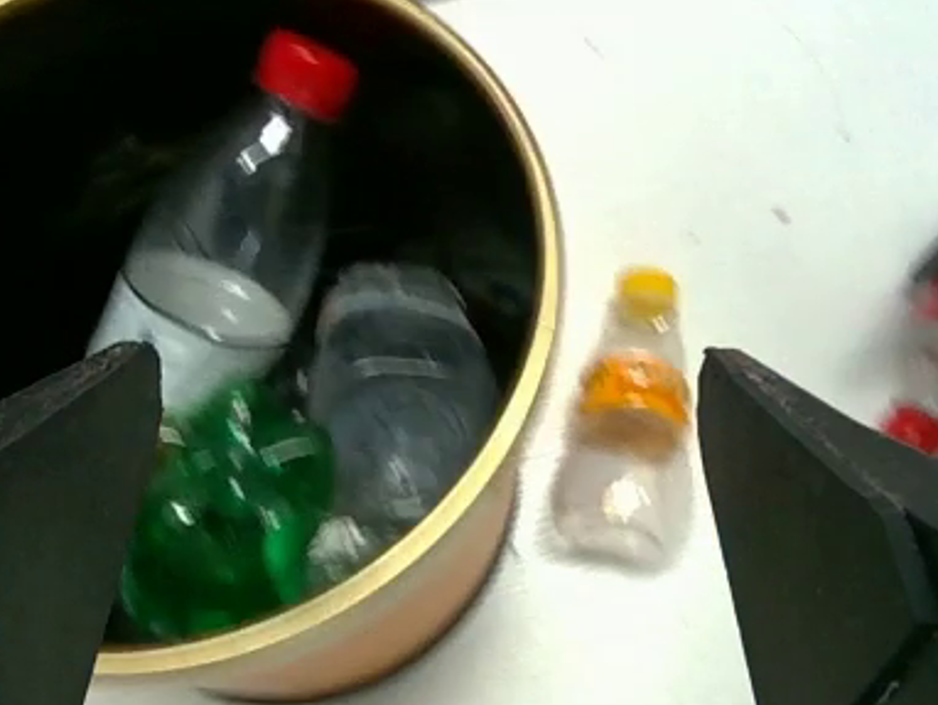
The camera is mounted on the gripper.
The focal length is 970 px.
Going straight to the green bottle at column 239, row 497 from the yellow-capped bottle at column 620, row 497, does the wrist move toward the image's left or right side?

Left.

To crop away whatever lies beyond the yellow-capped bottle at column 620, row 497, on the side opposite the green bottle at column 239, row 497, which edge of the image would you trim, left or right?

Right.

